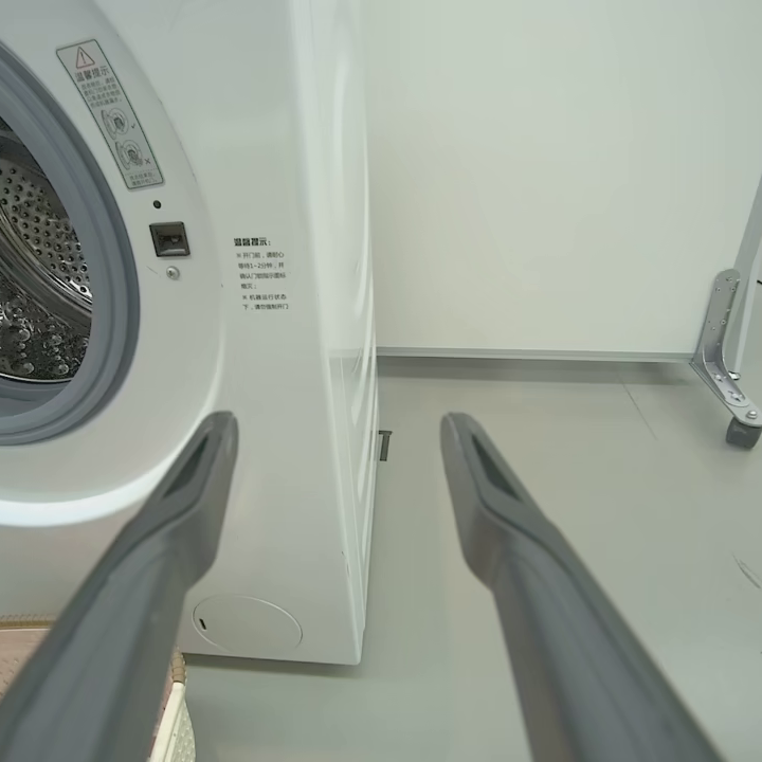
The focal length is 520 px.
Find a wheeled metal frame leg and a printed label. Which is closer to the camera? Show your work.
Wheeled metal frame leg: pixel (748, 421), depth ≈ 74.8 cm
Printed label: pixel (80, 56), depth ≈ 26.4 cm
Compare the depths: 26.4 < 74.8
Answer: printed label
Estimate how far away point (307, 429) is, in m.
0.356
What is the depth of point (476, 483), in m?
0.085
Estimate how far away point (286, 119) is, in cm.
25.5
